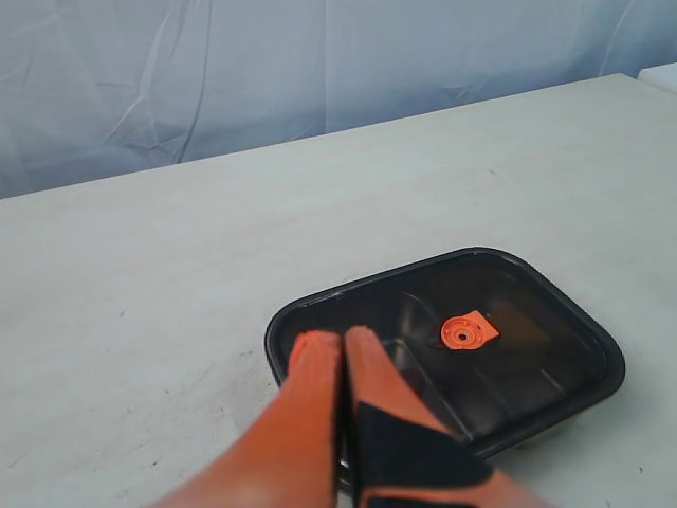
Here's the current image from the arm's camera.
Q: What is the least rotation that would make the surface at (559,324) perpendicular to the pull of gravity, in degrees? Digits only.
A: 75
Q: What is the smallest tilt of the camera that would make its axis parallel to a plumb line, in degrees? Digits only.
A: 50
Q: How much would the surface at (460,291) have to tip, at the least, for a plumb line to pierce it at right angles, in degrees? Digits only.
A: 56
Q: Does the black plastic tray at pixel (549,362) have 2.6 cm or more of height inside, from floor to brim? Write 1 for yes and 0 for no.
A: 1
